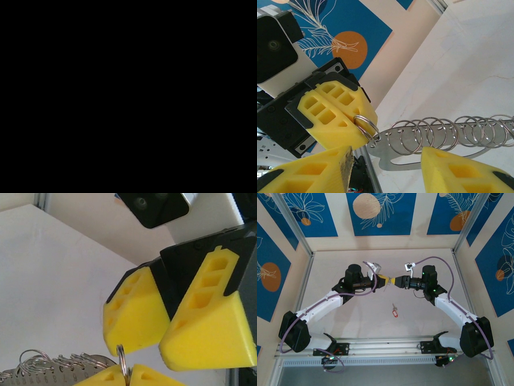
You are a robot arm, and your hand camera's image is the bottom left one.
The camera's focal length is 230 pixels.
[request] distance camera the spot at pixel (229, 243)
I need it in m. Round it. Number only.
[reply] 0.12
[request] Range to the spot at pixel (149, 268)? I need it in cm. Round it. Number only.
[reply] 16
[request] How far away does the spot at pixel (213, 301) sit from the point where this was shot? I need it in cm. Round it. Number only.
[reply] 10
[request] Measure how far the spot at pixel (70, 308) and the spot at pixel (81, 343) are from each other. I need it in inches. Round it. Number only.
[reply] 3
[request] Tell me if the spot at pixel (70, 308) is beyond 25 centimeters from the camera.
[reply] yes
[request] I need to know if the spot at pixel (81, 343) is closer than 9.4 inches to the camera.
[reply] no
